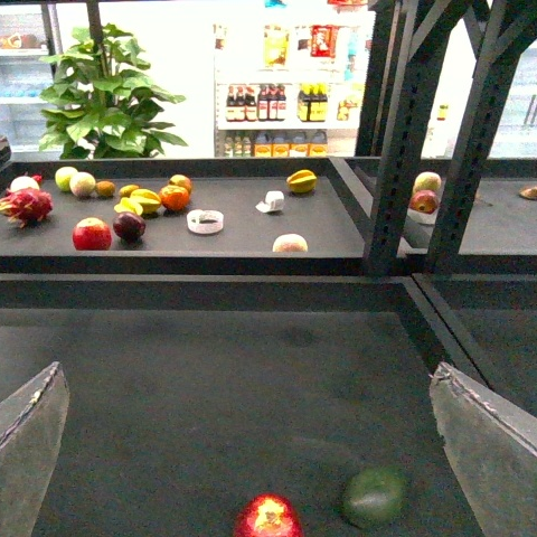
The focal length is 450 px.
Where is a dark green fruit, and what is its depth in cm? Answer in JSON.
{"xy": [374, 495], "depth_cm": 49.4}
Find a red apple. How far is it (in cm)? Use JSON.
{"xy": [266, 516], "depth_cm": 45.3}
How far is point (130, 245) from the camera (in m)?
1.155
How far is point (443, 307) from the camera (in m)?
0.796
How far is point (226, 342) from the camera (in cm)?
80.1
